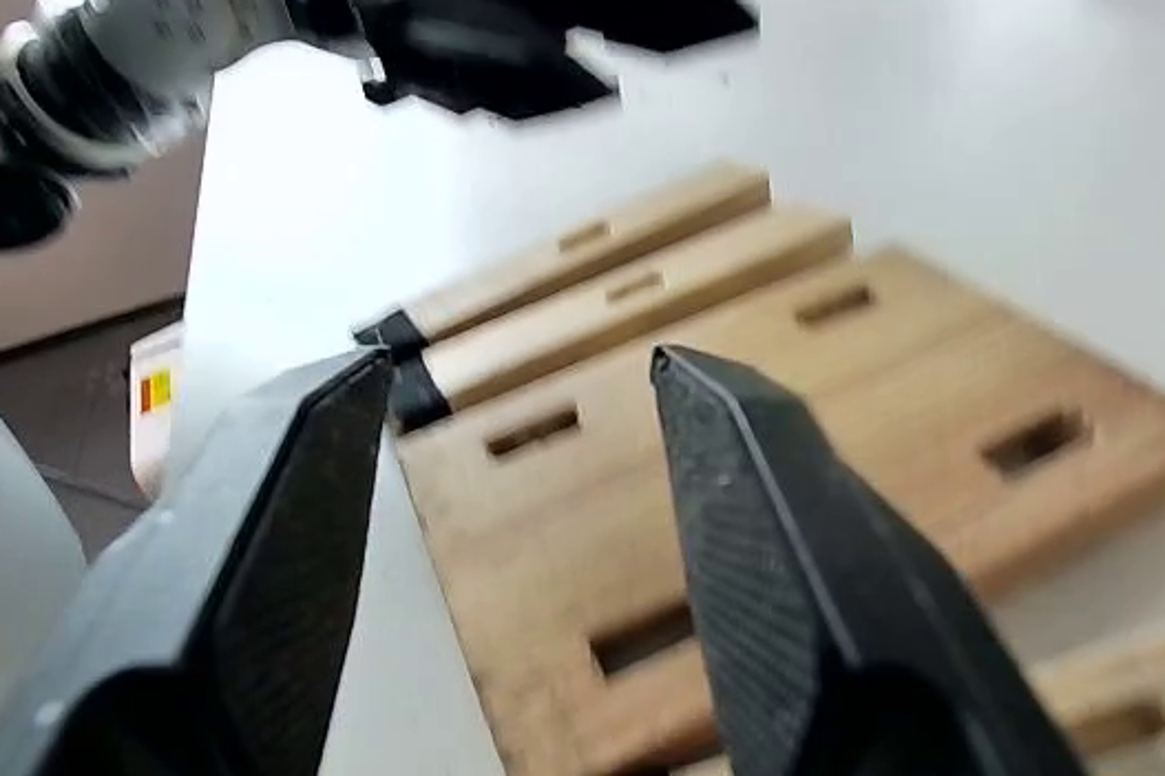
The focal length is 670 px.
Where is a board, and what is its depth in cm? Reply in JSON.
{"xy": [715, 197], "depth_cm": 33.6}
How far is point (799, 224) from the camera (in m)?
0.297
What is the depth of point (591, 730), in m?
0.161
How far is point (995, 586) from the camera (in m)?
0.176
